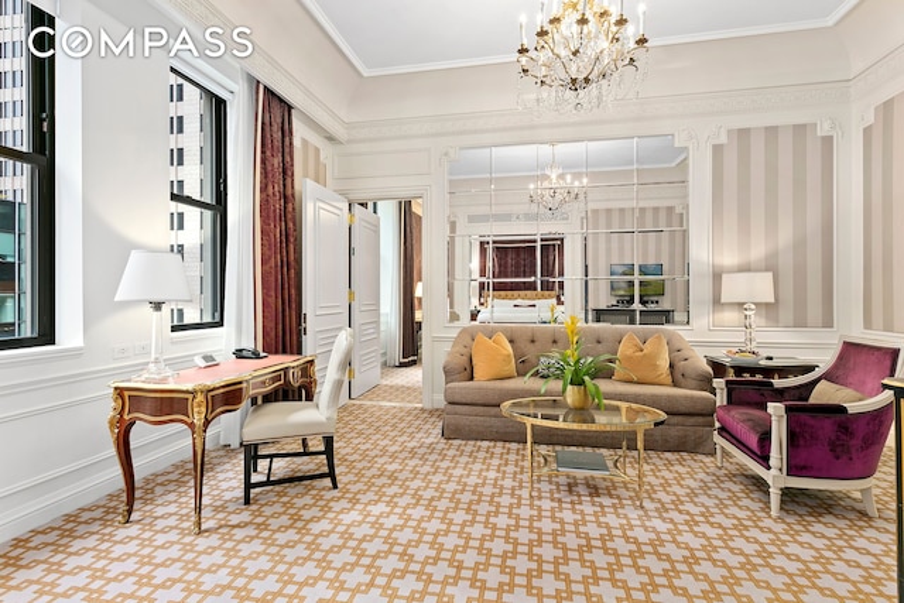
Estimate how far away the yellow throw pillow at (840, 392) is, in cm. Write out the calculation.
Edge pixels: (809, 395), (865, 396)
Physical span ≈ 36.1 cm
Span in pixels = √((865 - 809)² + (396 - 395)²) = 56 px
Focal length ≈ 490 px
Depth = focal length × physical span / span in pixels = 490 × 36.1 / 56 = 315.9 cm
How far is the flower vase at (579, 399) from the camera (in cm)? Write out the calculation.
Edge pixels: (563, 398), (591, 398)
Physical span ≈ 18.7 cm
Span in pixels = 591 - 563 = 28 px
Depth = focal length × physical span / span in pixels = 490 × 18.7 / 28 = 327.2 cm
